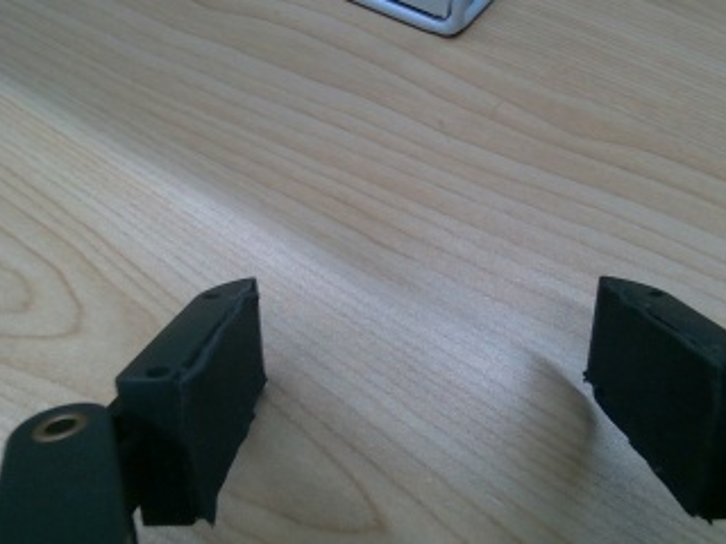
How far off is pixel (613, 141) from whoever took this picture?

It's about 5.9 inches away.

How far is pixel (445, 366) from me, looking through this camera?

I'd estimate 4.3 inches.

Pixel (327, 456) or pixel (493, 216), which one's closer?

Pixel (327, 456), I think.

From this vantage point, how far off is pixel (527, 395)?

Looks like 4.2 inches.

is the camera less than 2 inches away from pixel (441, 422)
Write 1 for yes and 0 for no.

0

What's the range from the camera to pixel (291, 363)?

About 4.3 inches.

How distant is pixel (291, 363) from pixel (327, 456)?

approx 0.8 inches

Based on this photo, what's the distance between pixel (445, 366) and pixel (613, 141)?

My estimate is 3.7 inches.

